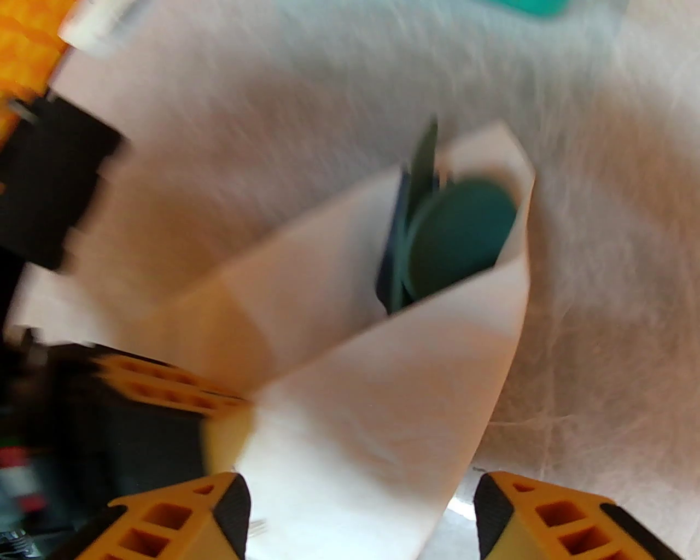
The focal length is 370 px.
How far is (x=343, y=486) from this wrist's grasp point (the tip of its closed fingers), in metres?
0.036

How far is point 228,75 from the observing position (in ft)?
0.507

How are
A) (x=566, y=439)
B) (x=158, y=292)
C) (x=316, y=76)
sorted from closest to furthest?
(x=566, y=439) → (x=316, y=76) → (x=158, y=292)

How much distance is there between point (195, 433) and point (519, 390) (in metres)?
0.110

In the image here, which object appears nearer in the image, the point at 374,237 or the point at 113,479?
the point at 113,479

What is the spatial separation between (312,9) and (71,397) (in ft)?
0.658

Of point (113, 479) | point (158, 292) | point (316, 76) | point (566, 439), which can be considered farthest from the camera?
point (158, 292)

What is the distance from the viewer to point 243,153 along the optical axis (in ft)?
0.490

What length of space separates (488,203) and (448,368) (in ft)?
0.169

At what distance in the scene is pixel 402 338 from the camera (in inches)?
4.31

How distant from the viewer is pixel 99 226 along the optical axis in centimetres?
18.0

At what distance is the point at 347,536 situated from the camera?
0.122 meters

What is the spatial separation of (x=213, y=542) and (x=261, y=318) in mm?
94

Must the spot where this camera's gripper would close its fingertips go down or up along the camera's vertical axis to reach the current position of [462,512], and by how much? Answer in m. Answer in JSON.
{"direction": "down", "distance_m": 0.033}

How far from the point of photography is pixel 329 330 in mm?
137

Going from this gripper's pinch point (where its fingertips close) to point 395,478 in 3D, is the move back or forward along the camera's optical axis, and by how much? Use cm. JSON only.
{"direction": "forward", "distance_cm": 2.2}

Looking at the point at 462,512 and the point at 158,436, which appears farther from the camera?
the point at 462,512

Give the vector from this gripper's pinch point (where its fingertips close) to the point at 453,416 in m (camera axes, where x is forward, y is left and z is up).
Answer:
(0.014, -0.027, 0.015)

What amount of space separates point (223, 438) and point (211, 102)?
15.8cm

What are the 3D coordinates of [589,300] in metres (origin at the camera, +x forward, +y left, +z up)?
(0.111, -0.083, 0.000)

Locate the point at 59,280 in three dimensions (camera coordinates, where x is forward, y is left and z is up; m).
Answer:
(0.195, 0.214, 0.016)

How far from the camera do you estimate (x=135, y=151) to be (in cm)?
17.2

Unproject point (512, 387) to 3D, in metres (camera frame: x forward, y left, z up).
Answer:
(0.119, -0.055, -0.030)

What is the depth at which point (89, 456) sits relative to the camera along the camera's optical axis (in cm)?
7.8

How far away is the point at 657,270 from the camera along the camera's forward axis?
0.102 m

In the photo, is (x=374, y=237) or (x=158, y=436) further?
(x=374, y=237)

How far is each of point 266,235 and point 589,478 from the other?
164 millimetres
